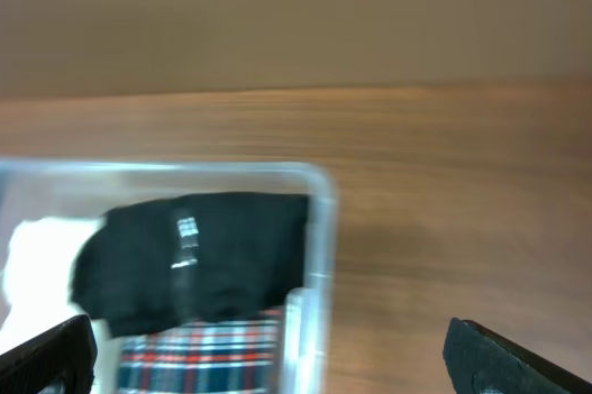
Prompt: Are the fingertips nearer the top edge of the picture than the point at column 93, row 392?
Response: Yes.

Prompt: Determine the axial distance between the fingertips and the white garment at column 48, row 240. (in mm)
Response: Roughly 244 millimeters ahead of the tips.

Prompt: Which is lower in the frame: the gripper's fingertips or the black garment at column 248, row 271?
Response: In the frame, the gripper's fingertips appear lower than the black garment at column 248, row 271.

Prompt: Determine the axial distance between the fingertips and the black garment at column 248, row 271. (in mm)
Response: Roughly 156 millimeters ahead of the tips.

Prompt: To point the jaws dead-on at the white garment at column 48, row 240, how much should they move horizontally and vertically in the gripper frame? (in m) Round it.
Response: The sideways and vertical offset from the gripper's axis to the white garment at column 48, row 240 is 0.24 meters left and 0.12 meters down.

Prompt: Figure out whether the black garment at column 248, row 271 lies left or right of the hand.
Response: Left, no doubt.

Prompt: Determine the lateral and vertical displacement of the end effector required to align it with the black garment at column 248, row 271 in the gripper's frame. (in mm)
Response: It's 24 millimeters left and 91 millimeters down in the gripper's frame.

